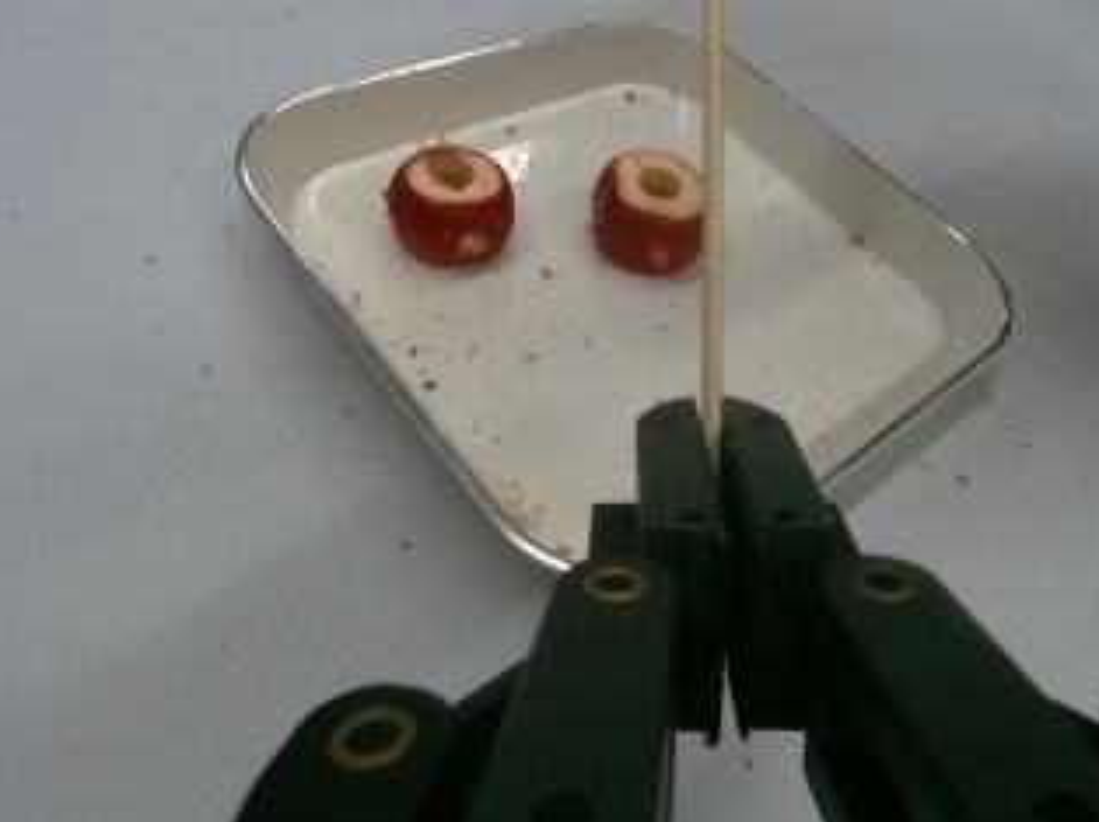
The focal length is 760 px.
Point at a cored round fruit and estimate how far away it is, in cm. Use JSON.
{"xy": [449, 197], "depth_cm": 16.9}
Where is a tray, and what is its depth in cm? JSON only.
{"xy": [526, 348], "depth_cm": 17.1}
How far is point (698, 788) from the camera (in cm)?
12.7
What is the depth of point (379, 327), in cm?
16.7
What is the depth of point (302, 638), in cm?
12.9
